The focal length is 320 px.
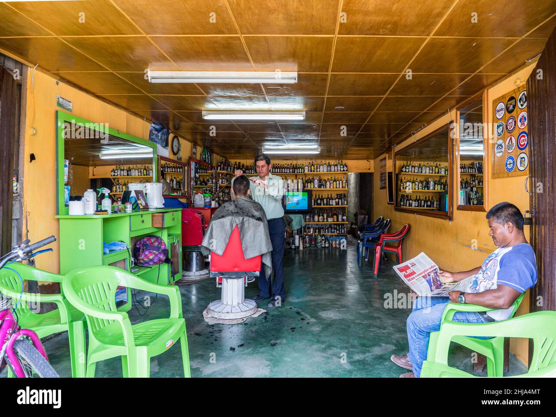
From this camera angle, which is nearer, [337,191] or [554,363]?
[554,363]

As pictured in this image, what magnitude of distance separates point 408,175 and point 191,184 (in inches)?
173

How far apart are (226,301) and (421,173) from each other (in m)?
4.94

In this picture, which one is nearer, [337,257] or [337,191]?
[337,257]

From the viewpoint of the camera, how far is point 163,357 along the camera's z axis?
2382mm

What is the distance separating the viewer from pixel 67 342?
2.64m

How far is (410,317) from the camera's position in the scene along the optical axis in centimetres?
203

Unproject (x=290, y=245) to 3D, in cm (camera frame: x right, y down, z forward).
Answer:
(33, 96, 823)

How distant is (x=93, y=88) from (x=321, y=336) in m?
3.38

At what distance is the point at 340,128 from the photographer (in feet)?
16.9

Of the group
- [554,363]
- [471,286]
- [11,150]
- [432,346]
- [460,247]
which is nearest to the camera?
[554,363]

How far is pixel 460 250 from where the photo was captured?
3.74 m

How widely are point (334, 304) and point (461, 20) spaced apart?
2.91 metres

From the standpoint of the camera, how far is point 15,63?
8.55ft

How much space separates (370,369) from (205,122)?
12.9ft

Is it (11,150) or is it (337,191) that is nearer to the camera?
(11,150)

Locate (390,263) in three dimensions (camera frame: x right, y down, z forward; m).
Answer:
(2.26, 1.10, 6.36)

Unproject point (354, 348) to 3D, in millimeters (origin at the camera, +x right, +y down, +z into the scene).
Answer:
(617, 1132, 2561)

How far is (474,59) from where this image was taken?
2.55 meters

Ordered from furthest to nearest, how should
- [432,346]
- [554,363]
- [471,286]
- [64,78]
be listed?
1. [64,78]
2. [471,286]
3. [432,346]
4. [554,363]

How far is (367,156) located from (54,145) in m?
7.09

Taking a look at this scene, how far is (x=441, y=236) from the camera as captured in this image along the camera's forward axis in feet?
14.2

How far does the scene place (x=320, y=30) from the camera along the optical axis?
215 centimetres
